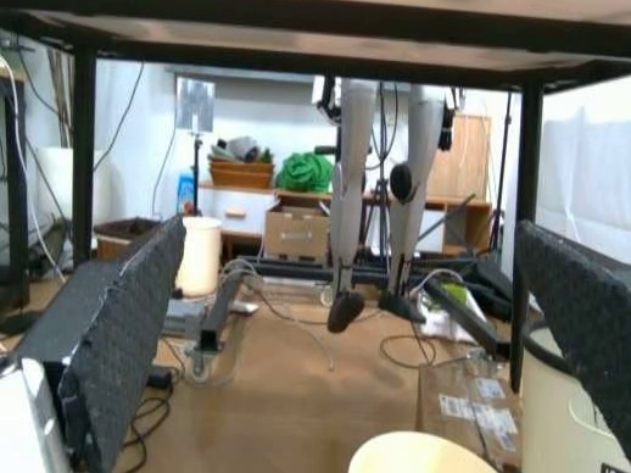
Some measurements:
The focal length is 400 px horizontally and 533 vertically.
**Question:** Need depth of pixel (470, 274) from the camera. Reply in plain English.
**Answer:** Roughly 2.04 metres.

**Question:** i need the depth for pixel (342, 416)
Reply in plain English.
**Answer:** Somewhere near 1.19 metres.

**Question:** distance from camera to pixel (132, 391)? Reply in plain English.
**Answer:** Its depth is about 0.09 metres.

**Question:** Give me the depth of pixel (549, 188). Reply in plain English.
**Answer:** Around 1.82 metres.

**Question:** In this image, which is closer: pixel (137, 187) or pixel (504, 215)? Reply in plain English.
**Answer:** Pixel (504, 215) is nearer.

**Question:** What distance is pixel (32, 233) from the camera at? Reply in plain English.
**Answer:** Around 1.98 metres.

**Question:** How long would a straight line from pixel (504, 215) to pixel (342, 416) be? Reply in plain English.
**Answer:** Around 1.57 metres.

